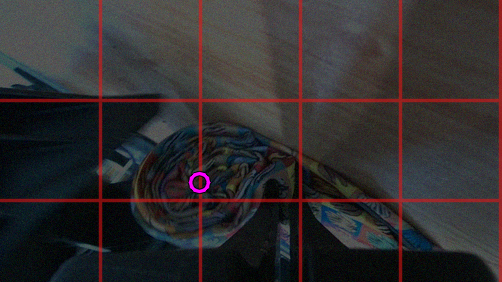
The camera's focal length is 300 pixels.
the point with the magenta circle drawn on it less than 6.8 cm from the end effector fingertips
Yes.
